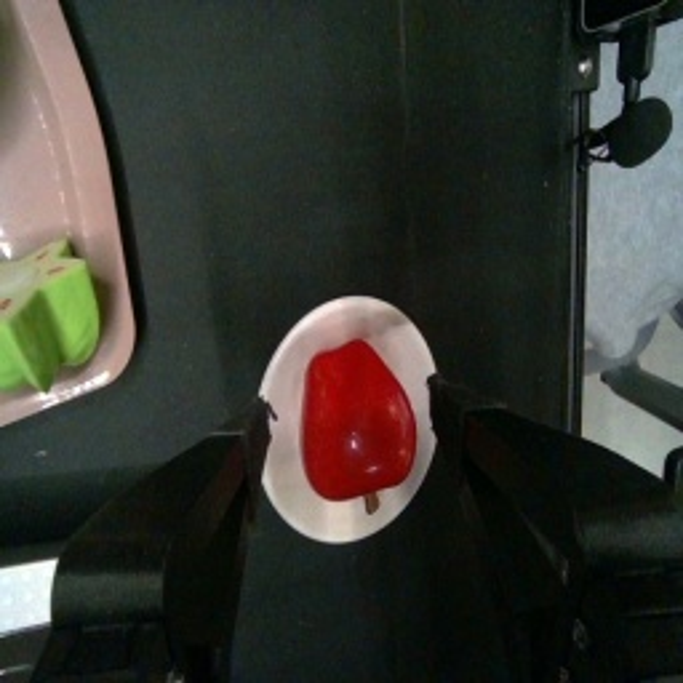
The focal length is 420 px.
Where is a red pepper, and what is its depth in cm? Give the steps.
Location: (356, 417)
Opposite edges: (302, 420), (414, 420)
Span in the image = 414 - 302 = 112 px
Actual span ~ 4.8 cm
Distance = focal length * actual span / span in the image = 420 * 4.8 / 112 = 18.0 cm
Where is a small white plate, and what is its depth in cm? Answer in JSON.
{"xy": [401, 334], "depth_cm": 21.1}
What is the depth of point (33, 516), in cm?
18.0
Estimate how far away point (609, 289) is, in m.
0.426
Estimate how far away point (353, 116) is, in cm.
19.4
